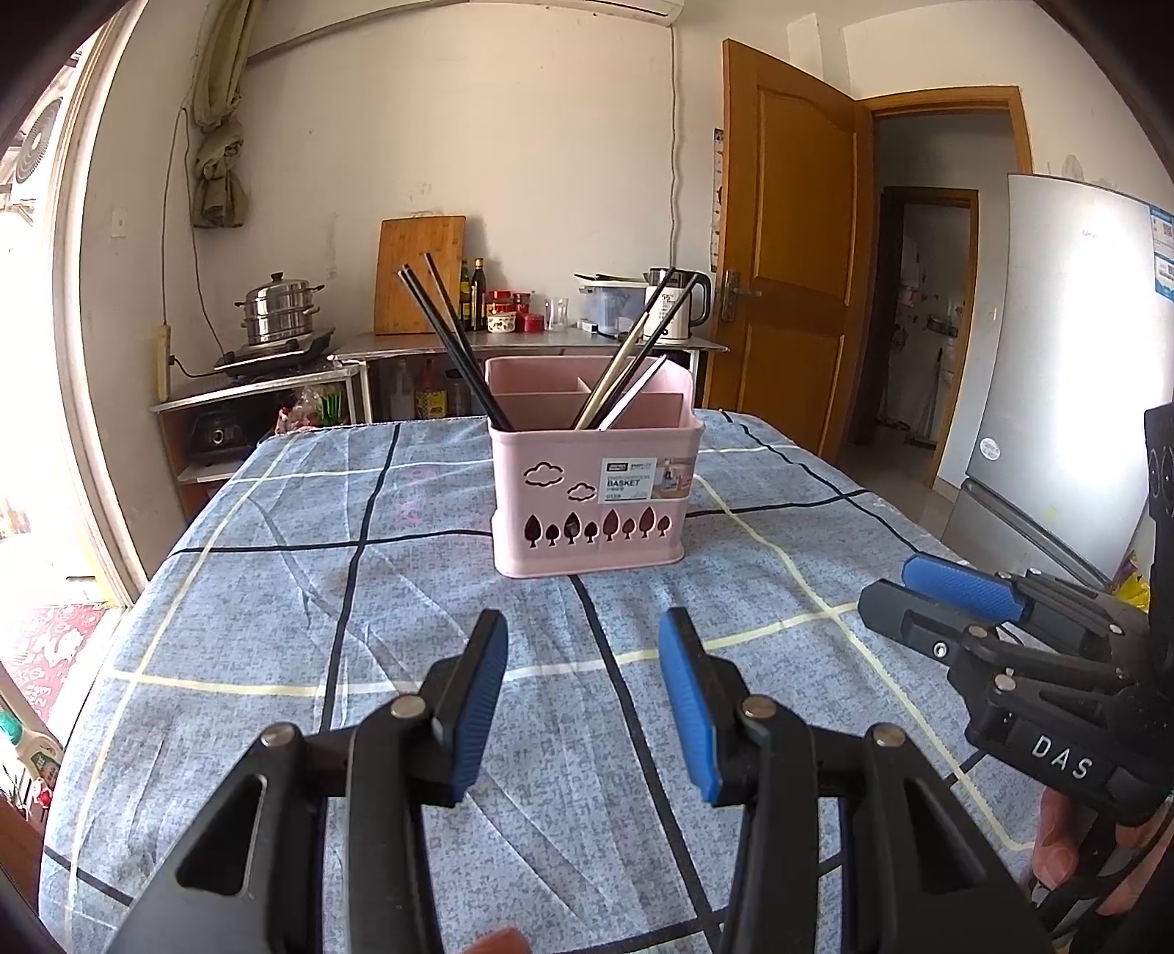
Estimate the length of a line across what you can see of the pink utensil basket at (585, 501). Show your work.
Physical size ≈ 13.9 cm
Opposite edges: (494, 468), (695, 460)
Size in pixels = √((695 − 494)² + (468 − 460)²) = 201 px
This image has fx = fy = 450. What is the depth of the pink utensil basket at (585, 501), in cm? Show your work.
Distance from the camera = focal length × physical size / size in pixels = 450 × 13.9 / 201 = 31.1 cm
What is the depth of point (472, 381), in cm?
25.8
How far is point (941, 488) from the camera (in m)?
2.25
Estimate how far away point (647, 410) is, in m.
0.33
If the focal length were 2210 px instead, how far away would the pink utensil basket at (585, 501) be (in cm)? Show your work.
Distance from the camera = focal length × physical size / size in pixels = 2210 × 13.9 / 201 = 152.8 cm
